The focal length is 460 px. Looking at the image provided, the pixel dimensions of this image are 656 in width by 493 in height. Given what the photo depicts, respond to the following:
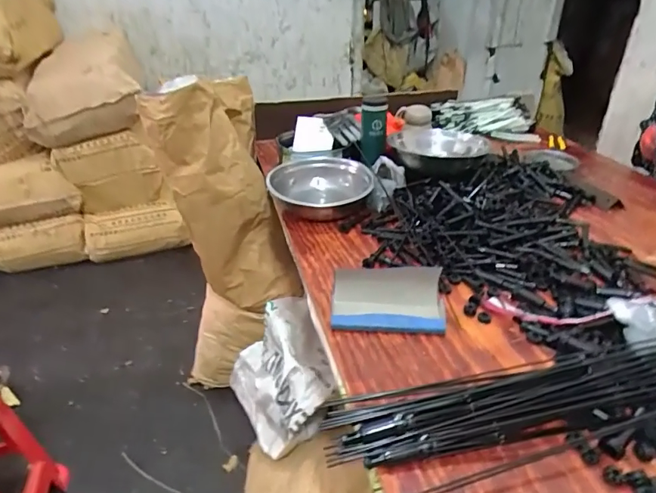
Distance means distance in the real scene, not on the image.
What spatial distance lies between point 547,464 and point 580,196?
0.706 meters

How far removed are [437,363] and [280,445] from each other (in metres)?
0.570

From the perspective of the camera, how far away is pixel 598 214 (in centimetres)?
97.0

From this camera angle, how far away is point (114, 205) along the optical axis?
95.10 inches

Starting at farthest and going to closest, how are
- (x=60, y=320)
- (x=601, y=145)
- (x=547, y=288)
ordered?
(x=601, y=145), (x=60, y=320), (x=547, y=288)

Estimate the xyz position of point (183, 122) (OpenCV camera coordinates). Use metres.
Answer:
(-0.367, -0.315, 1.174)

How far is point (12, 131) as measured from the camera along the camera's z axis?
2184 millimetres

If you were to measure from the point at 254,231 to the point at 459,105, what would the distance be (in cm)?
74.2

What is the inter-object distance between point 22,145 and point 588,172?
241.1 centimetres

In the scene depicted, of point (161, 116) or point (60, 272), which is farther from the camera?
point (60, 272)

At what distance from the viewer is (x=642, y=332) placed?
543 millimetres

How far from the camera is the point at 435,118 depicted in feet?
4.639

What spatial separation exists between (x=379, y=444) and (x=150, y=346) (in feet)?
5.227

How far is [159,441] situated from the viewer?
1.481 m

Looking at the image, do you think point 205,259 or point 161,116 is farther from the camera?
point 205,259

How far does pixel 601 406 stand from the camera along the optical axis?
0.508 m

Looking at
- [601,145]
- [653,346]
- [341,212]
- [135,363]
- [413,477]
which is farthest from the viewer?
[601,145]

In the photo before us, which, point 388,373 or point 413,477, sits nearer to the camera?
point 413,477

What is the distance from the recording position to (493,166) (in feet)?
3.608

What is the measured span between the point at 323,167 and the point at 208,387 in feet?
3.038

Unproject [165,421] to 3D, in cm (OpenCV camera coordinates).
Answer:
(-54.0, 58.0, 153.3)

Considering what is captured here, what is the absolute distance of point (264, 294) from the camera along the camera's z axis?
1320 millimetres

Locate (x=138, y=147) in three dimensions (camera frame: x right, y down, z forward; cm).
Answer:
(-95.3, -49.6, 232.8)
